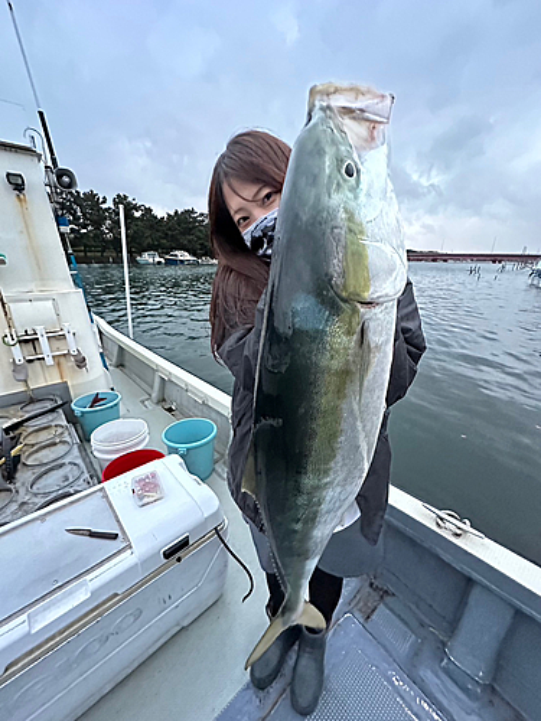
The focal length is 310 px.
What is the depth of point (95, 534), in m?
1.508
